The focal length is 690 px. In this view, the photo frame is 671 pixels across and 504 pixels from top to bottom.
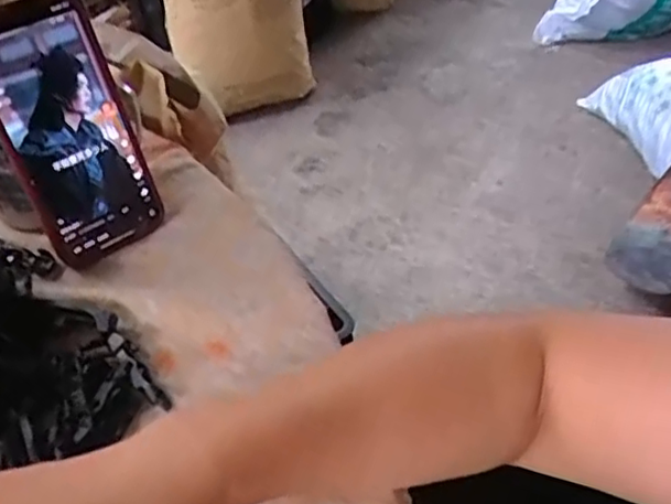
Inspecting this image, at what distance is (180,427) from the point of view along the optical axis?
10.17 inches

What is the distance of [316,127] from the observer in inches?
63.15

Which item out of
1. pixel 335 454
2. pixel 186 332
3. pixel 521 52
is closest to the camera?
pixel 335 454

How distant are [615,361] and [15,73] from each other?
355 mm

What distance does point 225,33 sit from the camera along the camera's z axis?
1373mm

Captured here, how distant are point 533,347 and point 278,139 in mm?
1292

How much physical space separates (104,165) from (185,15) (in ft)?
3.36

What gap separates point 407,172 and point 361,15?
1.261 feet

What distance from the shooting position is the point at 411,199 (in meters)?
1.53

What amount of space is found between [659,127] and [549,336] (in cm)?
165.6

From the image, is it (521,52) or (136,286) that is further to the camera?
(521,52)

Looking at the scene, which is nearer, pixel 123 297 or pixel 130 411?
pixel 130 411

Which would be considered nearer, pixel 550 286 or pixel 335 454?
pixel 335 454

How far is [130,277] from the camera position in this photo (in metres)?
0.42

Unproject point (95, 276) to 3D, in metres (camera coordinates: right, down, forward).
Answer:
(-0.151, 0.015, 0.426)

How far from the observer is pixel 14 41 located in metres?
0.38

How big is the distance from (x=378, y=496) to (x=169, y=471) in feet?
0.38

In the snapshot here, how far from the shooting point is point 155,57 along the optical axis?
0.55 m

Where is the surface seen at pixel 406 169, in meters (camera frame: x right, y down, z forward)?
(0.156, -0.184, 1.538)

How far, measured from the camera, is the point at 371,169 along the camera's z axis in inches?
60.87

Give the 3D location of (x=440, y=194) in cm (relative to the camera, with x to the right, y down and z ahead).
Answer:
(23.3, -12.8, 154.8)

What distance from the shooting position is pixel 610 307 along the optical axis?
1.46 meters

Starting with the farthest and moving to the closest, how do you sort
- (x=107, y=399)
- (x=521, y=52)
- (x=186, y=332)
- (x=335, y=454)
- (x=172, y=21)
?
(x=521, y=52), (x=172, y=21), (x=186, y=332), (x=107, y=399), (x=335, y=454)
